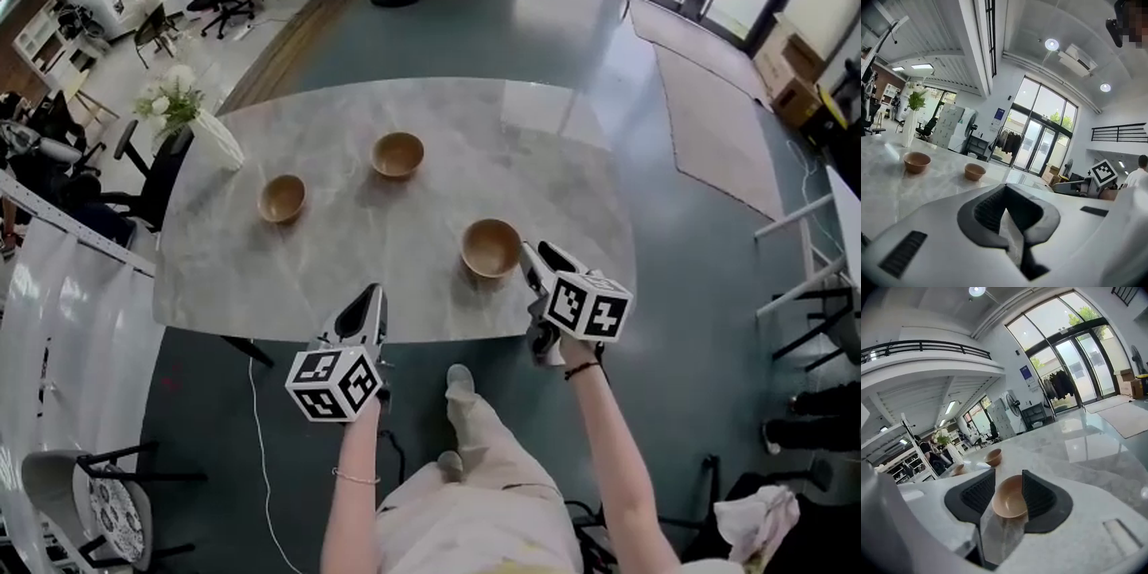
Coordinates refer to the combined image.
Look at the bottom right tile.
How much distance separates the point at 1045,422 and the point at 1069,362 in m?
2.344

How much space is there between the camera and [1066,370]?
6.852 ft

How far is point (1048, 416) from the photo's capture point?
9.470ft

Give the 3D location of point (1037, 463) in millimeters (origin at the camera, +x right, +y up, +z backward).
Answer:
(127, -127, -301)

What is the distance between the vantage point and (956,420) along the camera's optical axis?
5423 millimetres

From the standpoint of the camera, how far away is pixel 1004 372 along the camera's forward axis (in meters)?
3.046

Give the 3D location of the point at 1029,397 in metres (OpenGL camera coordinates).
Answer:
(0.928, 1.250, -2.971)

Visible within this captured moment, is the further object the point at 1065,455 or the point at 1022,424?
the point at 1022,424

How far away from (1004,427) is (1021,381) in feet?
6.427

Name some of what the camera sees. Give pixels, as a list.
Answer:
- black-railed balcony [915,346]

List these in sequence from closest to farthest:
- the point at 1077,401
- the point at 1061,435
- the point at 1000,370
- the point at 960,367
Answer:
the point at 1061,435
the point at 960,367
the point at 1077,401
the point at 1000,370

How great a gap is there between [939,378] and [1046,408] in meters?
3.522

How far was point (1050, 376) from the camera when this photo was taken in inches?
86.67

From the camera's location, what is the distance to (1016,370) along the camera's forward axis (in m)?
2.800

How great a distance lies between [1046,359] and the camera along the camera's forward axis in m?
2.253

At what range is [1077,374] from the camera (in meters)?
1.991

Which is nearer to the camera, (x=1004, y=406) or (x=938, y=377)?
(x=938, y=377)

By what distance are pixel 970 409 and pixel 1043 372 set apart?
14.857 ft
